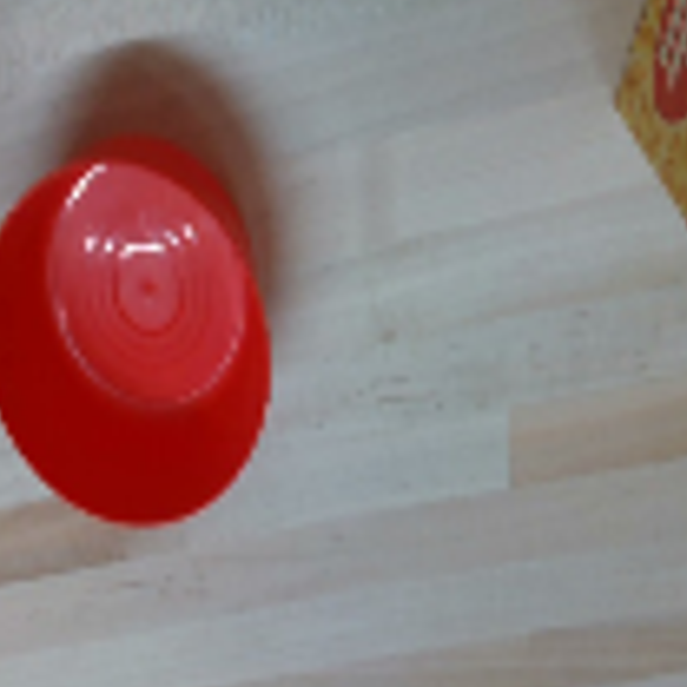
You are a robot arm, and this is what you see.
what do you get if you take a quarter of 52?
a quarter of 52 is 13.
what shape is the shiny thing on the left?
it's rounded, and looks oval from this angle.
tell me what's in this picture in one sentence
a shiny red bowl sits on a pale wooden surface, with the corner of a yellowish box with some red on it poking in at the top right.
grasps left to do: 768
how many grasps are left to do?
768 grasps
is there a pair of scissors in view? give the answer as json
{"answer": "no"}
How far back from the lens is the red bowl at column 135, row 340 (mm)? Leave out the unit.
348
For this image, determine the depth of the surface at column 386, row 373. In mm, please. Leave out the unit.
362
